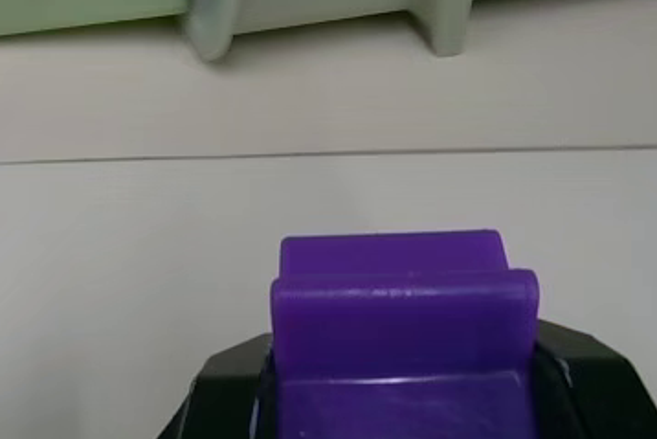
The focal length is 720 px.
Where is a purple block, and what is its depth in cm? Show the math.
Location: (402, 331)
Endpoints: (274, 357), (529, 357)
Apparent size = 529 - 274 = 255 px
Actual size ~ 2.9 cm
Distance from the camera = focal length * actual size / apparent size = 720 * 2.9 / 255 = 8.2 cm
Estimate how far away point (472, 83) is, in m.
0.238
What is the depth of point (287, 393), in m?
0.084
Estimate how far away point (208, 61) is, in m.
0.237
